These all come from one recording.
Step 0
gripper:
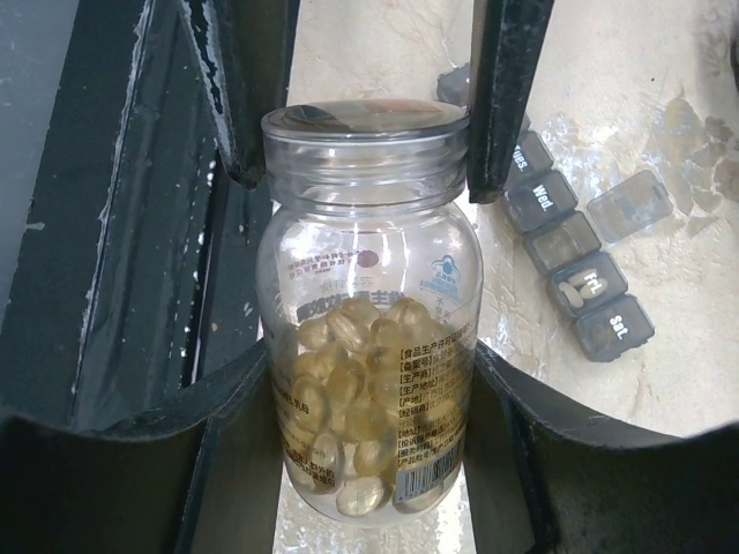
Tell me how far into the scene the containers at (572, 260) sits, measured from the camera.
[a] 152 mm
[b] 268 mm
[b]
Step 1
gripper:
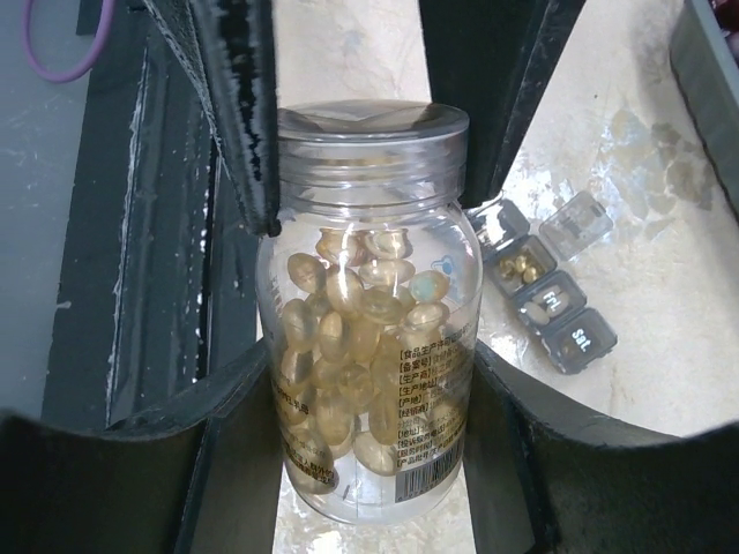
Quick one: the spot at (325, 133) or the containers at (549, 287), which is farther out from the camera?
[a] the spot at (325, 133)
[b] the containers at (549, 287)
[b]
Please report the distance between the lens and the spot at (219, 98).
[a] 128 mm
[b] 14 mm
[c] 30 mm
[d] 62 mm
[d]
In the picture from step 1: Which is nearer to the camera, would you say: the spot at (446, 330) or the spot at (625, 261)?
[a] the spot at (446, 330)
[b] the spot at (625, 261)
[a]
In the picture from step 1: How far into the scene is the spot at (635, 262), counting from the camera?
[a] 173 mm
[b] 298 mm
[b]
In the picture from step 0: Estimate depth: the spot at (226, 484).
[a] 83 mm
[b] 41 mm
[a]
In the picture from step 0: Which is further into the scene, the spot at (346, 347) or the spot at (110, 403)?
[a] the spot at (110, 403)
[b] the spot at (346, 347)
[a]
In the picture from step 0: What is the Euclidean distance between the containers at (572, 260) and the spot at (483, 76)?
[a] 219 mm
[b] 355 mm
[a]
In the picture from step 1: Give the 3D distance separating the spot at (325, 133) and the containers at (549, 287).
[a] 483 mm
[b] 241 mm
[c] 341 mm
[b]
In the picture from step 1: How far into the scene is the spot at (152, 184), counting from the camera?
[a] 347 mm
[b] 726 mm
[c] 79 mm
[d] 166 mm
[a]
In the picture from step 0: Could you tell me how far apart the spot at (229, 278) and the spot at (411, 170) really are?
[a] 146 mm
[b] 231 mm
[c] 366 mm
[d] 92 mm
[b]
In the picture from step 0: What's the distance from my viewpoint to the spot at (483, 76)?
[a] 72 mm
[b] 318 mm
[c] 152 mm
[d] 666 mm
[a]
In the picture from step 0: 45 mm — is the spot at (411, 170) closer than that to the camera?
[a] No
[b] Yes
[a]
